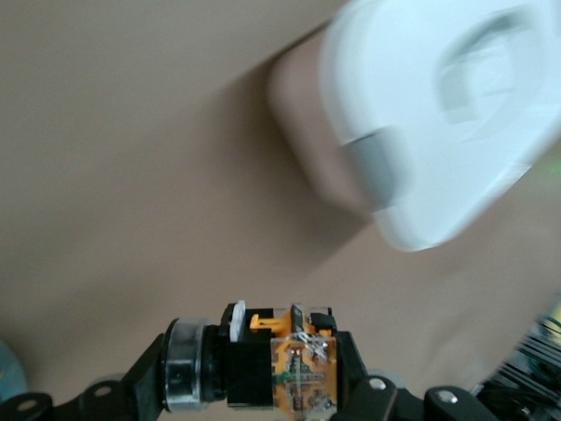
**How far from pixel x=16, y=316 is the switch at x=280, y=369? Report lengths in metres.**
0.312 m

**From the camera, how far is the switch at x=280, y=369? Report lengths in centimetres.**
12.7 cm

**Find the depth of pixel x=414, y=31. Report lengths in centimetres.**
27.9 cm

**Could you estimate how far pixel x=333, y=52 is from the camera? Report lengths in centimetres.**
26.1 cm

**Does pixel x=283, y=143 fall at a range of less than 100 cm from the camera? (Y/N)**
Y

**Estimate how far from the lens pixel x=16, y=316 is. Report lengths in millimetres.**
323 mm

